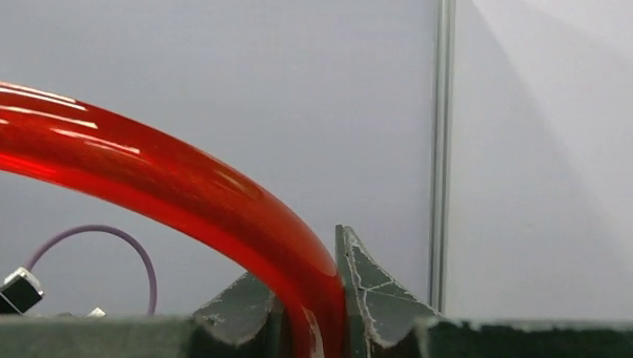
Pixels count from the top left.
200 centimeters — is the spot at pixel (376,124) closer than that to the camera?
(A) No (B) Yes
B
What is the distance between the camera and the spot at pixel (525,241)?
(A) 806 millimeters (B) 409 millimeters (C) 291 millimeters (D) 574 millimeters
A
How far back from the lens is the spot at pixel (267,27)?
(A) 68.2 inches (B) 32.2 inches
B
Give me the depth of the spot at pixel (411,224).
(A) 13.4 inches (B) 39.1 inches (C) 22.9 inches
B
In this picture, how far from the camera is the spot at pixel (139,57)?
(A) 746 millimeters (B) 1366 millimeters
A
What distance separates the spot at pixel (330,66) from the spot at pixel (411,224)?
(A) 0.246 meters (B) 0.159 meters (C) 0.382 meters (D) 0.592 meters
C
